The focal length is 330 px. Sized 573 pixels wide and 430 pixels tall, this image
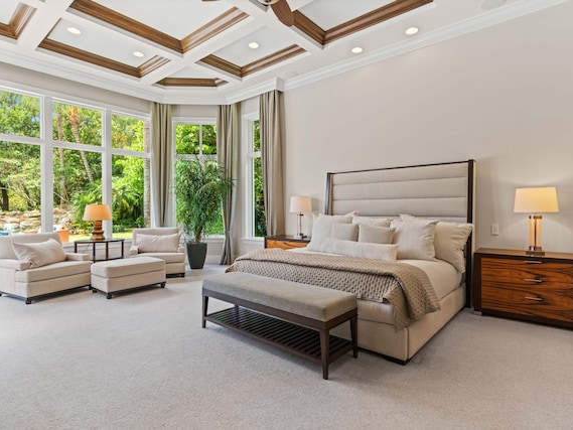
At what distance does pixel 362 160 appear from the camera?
16.8ft

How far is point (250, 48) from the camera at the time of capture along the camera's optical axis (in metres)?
5.15

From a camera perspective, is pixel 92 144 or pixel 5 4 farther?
pixel 92 144

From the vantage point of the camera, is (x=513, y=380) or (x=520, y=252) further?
(x=520, y=252)

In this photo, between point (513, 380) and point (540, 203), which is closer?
point (513, 380)

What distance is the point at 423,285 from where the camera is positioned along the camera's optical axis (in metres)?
2.63

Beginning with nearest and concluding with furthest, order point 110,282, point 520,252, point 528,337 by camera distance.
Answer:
1. point 528,337
2. point 520,252
3. point 110,282

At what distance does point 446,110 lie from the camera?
169 inches

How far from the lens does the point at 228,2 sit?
146 inches

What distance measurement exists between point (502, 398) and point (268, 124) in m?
5.36

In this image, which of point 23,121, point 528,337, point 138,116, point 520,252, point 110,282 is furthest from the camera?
point 138,116

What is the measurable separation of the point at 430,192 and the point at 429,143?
28.5 inches

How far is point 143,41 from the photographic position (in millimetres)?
4574

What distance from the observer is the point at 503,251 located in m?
3.63

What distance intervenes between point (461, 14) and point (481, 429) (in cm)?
428

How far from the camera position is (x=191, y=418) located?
184cm

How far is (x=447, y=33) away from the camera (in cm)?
421

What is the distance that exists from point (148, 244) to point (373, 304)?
448 centimetres

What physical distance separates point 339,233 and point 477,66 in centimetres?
269

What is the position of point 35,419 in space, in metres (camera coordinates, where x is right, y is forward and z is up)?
(-1.40, 1.83, -1.14)

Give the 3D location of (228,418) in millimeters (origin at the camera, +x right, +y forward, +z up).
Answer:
(-327, 1834, -1140)

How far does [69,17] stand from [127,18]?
2.12 feet

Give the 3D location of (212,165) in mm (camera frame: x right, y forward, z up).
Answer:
(-1479, 6590, 994)
